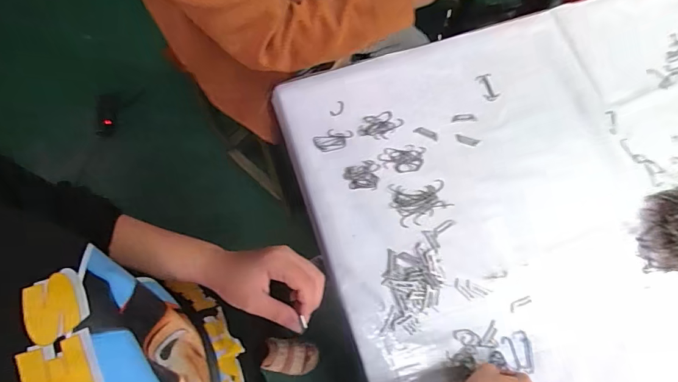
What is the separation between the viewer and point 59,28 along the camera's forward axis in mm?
1747

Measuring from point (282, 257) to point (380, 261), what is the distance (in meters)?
0.206

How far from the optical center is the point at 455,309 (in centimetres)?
52.0

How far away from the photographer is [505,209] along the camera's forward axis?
563 millimetres

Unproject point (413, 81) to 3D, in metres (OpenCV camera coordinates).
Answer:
(0.115, -0.170, 0.622)

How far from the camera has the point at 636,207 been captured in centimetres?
56.6

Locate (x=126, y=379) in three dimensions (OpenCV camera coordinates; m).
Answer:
(-0.127, 0.113, 0.240)

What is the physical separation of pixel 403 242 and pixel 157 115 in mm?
1208

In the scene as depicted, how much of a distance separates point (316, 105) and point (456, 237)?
0.281m

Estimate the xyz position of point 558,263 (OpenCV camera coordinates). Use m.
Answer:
(0.296, 0.098, 0.539)

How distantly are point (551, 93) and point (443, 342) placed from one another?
41.0 centimetres

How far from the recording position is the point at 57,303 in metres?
0.230

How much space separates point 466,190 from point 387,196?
0.372ft

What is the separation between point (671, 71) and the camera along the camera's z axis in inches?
25.26

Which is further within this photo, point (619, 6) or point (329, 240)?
point (619, 6)

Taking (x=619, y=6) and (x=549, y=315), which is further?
(x=619, y=6)

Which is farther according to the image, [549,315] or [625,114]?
[625,114]

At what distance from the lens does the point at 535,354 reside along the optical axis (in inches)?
19.84

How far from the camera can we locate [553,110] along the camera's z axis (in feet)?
2.008

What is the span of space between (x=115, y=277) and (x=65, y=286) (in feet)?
0.109

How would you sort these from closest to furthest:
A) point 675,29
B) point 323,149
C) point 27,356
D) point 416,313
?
point 27,356, point 416,313, point 323,149, point 675,29

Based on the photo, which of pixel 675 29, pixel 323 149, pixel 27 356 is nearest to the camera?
pixel 27 356

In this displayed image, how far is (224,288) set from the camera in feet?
1.205
